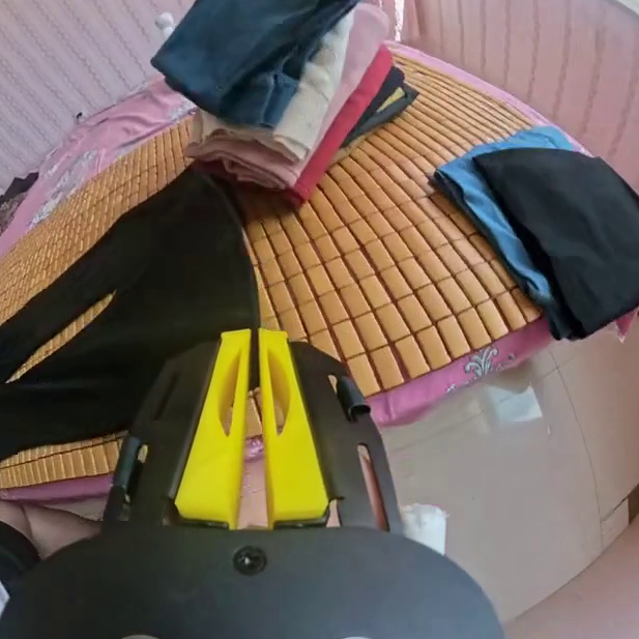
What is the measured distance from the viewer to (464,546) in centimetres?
59.0

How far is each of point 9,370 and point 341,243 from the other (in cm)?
70.2

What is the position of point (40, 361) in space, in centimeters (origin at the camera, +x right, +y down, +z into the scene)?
(-48.6, 7.3, 35.0)

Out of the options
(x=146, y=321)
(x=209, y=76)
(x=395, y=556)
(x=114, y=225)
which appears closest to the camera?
(x=395, y=556)

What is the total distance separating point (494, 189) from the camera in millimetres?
325

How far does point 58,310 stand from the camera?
41.1cm

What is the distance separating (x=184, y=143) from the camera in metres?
0.60

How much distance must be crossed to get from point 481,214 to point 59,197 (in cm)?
121.6

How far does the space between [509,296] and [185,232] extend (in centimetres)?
45.4

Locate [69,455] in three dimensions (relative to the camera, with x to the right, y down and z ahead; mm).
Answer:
(-348, 199, 282)

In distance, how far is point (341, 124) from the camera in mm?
359

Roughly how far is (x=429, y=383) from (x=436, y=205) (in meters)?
0.23

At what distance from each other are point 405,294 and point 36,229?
1.12 m

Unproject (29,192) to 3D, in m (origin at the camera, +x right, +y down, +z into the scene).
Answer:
(-1.425, -0.698, 0.896)

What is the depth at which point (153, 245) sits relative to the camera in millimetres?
424

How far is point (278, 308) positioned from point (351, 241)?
0.12m

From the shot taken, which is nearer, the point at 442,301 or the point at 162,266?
the point at 442,301

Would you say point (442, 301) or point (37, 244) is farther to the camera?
point (37, 244)

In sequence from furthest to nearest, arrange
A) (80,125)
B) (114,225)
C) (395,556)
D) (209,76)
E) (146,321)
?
(80,125) > (114,225) > (146,321) > (209,76) > (395,556)

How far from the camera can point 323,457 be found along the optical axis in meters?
0.07

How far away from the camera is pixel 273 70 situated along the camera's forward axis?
256 millimetres

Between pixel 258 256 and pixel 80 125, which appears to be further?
pixel 80 125

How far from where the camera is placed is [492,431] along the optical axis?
2.346 ft
